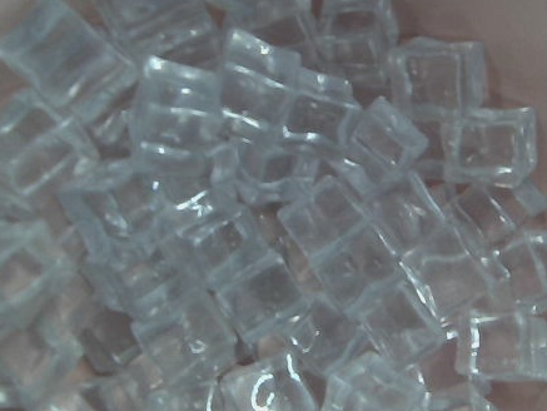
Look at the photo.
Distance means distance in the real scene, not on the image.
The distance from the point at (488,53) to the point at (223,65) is 8.2 centimetres.
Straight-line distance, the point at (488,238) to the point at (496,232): 0.3 centimetres.
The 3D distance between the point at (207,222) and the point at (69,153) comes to 4.5 centimetres.
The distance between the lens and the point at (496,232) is 18.7 centimetres.
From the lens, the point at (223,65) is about 16.7 centimetres away.
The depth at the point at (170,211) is 18.0 centimetres.
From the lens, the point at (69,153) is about 16.6 centimetres away.
